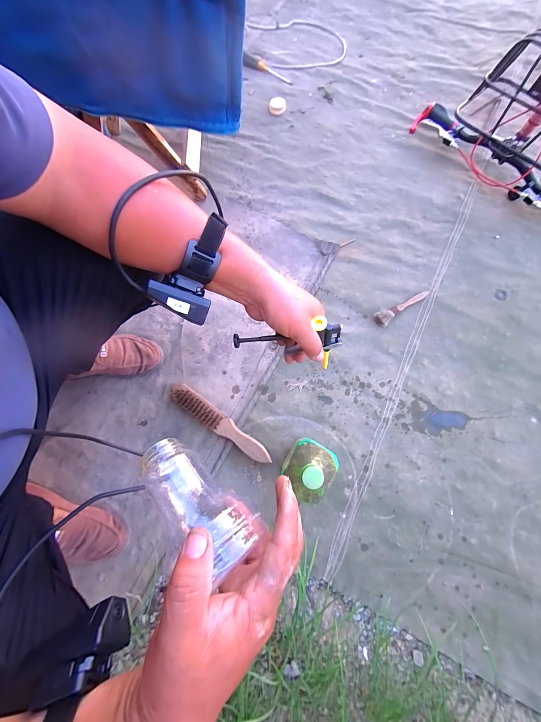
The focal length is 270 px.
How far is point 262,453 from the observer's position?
22.25 inches

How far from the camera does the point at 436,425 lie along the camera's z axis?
58.7 cm

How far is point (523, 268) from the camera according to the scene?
0.673 metres

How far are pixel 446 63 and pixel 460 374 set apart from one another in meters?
1.017

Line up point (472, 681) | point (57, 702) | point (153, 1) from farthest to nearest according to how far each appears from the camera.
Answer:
1. point (472, 681)
2. point (153, 1)
3. point (57, 702)

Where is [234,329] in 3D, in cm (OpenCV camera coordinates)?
(-9.0, -7.9, 67.7)

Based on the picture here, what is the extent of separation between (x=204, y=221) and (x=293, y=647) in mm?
685

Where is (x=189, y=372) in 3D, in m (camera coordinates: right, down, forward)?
(-0.188, 0.027, 0.640)

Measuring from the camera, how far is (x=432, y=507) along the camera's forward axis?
544 millimetres

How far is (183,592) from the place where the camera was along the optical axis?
157 mm

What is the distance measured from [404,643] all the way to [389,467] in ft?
0.955

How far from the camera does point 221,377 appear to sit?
638 mm

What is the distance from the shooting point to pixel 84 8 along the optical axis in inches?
15.00

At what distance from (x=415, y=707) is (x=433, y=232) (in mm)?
957

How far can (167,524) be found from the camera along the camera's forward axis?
0.535 m

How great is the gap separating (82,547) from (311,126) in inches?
48.25

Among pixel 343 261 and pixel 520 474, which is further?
pixel 343 261

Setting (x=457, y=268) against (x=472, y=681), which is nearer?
(x=472, y=681)

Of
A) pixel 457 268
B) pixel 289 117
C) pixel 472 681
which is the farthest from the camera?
pixel 289 117

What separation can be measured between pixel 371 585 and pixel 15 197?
0.739m

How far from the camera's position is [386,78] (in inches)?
34.71

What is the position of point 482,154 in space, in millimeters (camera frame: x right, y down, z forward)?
(583, -568, 756)

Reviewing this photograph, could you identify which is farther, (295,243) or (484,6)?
(484,6)
